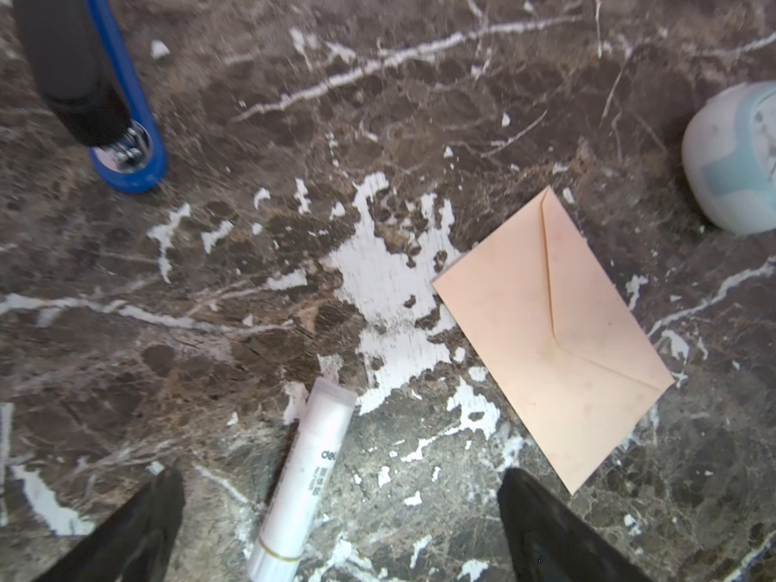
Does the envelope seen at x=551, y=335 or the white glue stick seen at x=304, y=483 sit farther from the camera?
the envelope
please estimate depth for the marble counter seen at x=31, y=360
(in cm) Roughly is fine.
about 17 cm
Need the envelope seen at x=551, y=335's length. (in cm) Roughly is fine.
about 16 cm
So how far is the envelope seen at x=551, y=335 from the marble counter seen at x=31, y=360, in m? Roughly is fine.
about 0.31 m
